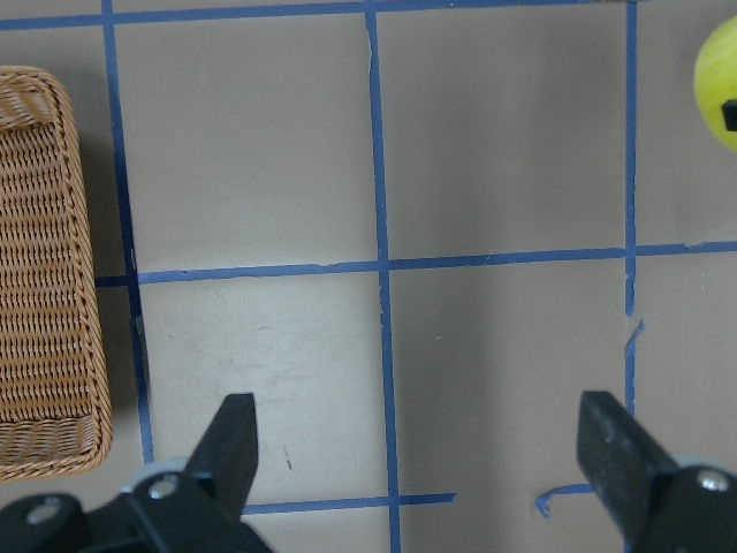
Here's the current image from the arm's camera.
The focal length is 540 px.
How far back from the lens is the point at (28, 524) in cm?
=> 8.9 cm
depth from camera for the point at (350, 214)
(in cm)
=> 51.0 cm
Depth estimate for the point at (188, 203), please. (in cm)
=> 50.5 cm
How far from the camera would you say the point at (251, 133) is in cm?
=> 49.9 cm
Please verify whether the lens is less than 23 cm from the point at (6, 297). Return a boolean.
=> False
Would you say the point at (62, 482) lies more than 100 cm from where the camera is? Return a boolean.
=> False
